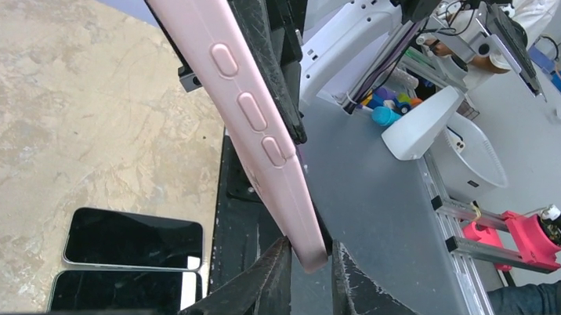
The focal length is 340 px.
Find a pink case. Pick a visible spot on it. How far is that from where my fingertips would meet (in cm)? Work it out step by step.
Where the fingertips would meet: at (310, 246), depth ≈ 14.8 cm
Pink case: at (197, 21), depth ≈ 6.4 cm
Ahead = object depth - fingertip depth = 6.4 - 14.8 = -8.4 cm
Right of the fingertips ≈ -1.7 cm
Down from the fingertips ≈ -5.7 cm
Straight-line distance = sqrt(ahead^2 + right^2 + down^2) = sqrt((-8.4)^2 + (-1.7)^2 + (-5.7)^2) = 10.3 cm
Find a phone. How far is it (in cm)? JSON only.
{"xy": [114, 238], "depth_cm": 38.7}
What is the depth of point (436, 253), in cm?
71.8
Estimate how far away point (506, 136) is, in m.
2.366
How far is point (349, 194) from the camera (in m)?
0.672
